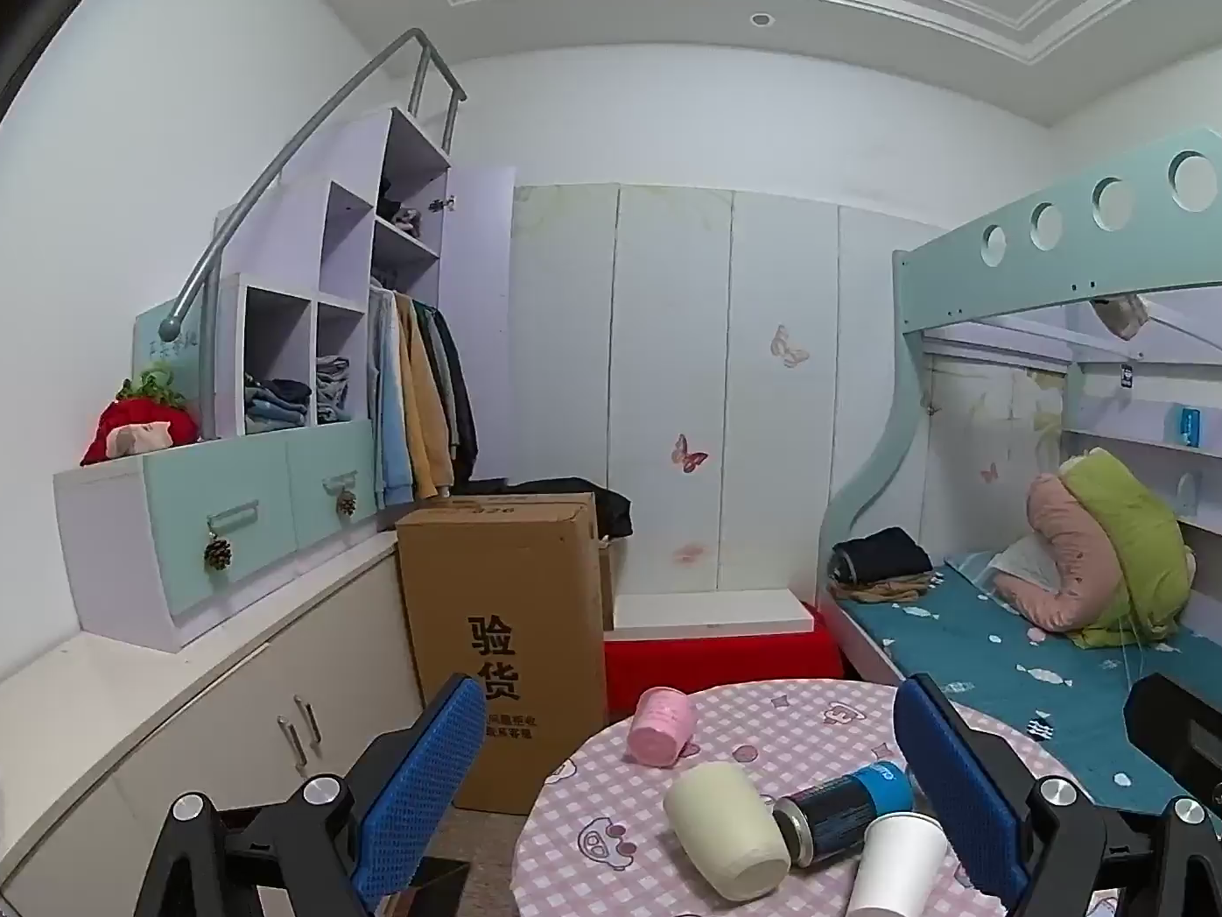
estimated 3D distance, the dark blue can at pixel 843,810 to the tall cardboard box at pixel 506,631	92.8cm
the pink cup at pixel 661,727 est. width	6.3cm
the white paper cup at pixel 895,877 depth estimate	29.2cm
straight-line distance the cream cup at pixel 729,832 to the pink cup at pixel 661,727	17.4cm
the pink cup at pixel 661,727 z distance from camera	50.5cm
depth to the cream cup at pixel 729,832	34.2cm
